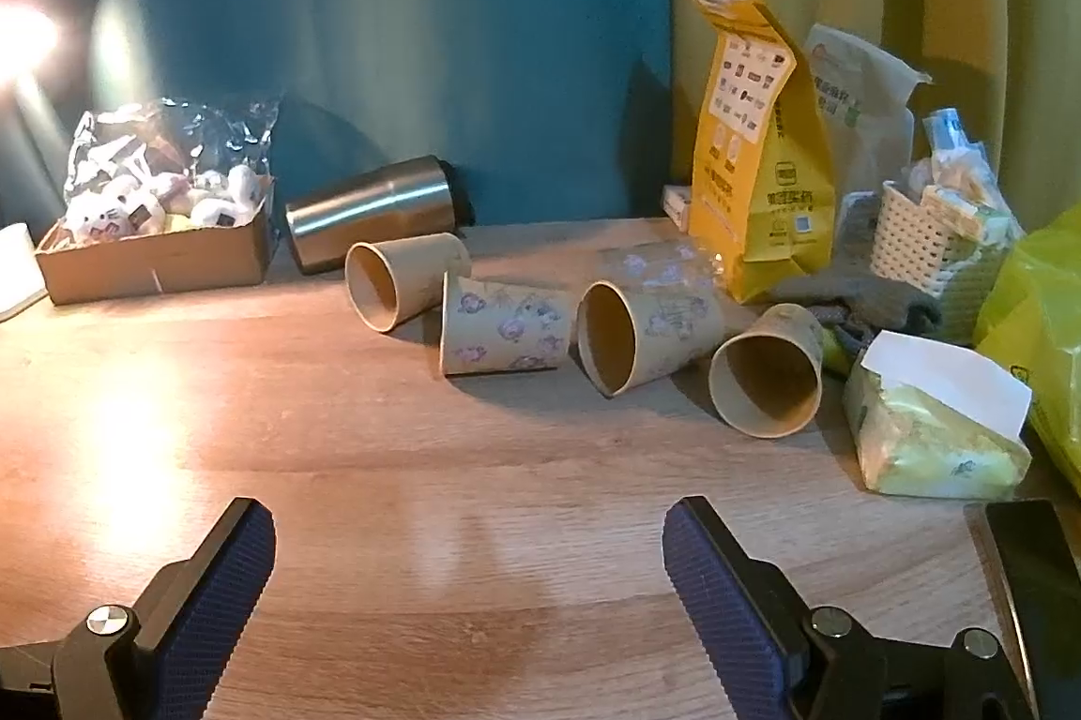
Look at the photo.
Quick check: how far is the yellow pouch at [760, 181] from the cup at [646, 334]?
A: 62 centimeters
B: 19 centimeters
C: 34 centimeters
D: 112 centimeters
B
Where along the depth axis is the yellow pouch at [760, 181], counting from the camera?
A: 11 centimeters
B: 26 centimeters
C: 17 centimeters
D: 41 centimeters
D
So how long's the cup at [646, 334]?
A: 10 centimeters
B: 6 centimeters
A
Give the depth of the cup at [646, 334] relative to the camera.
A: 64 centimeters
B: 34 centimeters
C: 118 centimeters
B
